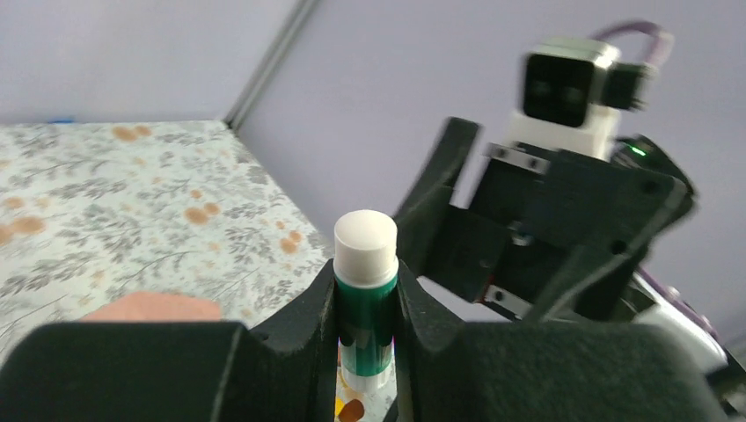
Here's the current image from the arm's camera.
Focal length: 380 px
- How wide is the small round white cap at (x=366, y=263), for grasping purposes in cm? Digits only.
= 1.6
- The salmon-pink envelope at (x=146, y=307) to the small round white cap at (x=366, y=263), how far in cm? Digits only.
= 50.3
